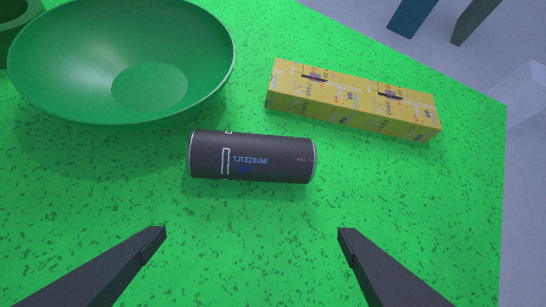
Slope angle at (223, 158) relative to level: 36 degrees
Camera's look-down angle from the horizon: 58 degrees
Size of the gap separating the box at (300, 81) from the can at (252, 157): 63mm
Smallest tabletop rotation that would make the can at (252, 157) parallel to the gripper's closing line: 1 degree
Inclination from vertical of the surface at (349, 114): 0 degrees
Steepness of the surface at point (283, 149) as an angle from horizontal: 7 degrees
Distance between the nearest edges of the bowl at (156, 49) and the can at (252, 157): 15mm
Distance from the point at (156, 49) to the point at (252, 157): 244mm
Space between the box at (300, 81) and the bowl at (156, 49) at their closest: 51mm
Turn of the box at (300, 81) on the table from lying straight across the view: 9 degrees
